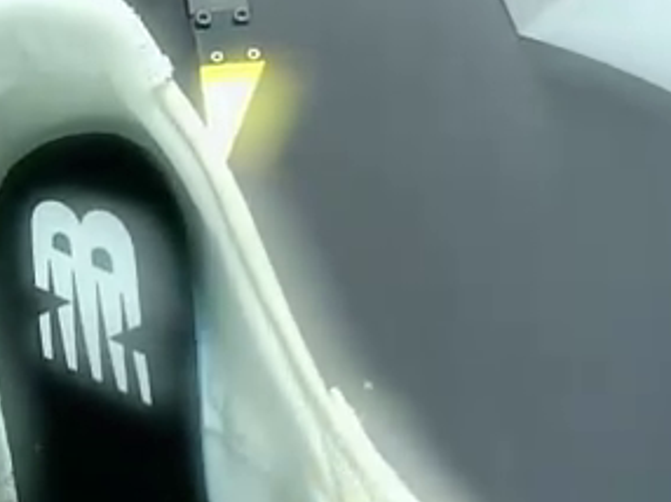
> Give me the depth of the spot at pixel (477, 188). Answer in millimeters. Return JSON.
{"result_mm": 216}
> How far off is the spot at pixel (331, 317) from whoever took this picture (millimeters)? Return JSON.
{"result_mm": 183}
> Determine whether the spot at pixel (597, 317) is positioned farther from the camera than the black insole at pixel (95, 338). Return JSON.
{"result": true}
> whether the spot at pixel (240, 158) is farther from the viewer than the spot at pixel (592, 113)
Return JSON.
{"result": false}
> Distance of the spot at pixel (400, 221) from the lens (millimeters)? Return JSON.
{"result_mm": 200}
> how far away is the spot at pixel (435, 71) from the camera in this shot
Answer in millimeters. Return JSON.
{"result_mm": 224}
